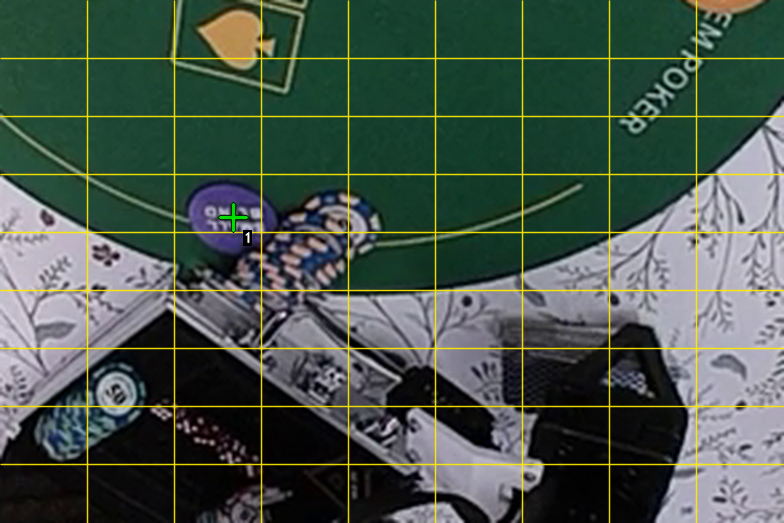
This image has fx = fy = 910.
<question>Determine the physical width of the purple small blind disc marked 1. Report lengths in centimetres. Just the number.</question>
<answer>4.3</answer>
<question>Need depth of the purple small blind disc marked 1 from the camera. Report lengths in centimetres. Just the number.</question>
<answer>45.9</answer>
